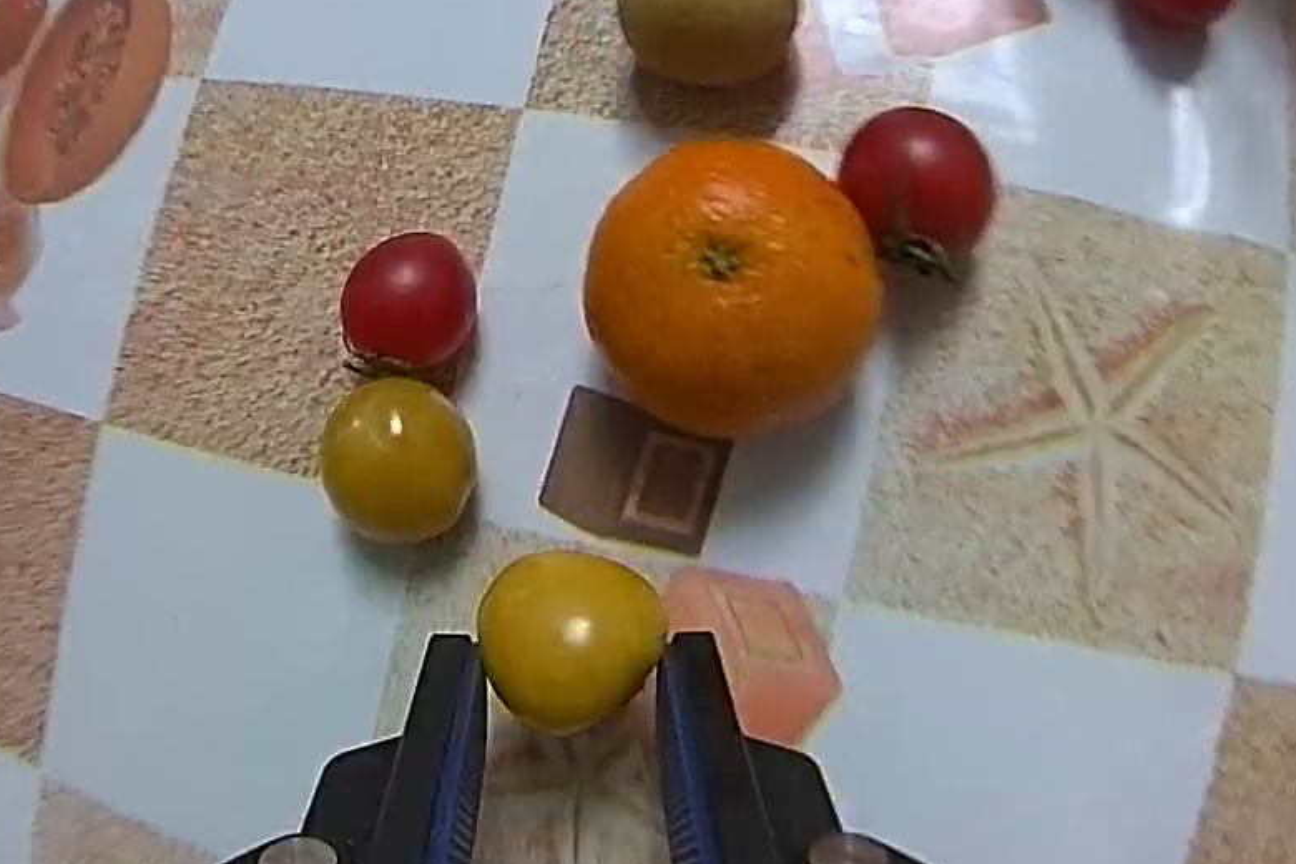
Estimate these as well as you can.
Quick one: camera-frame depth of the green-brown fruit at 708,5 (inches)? Around 5 in.
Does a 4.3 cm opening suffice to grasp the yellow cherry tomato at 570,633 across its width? yes
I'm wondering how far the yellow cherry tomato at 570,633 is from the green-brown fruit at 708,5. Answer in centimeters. Around 9 cm.
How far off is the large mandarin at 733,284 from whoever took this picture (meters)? 0.12 m from the camera.
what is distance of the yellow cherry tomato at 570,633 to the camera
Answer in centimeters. It's roughly 12 cm from the lens.
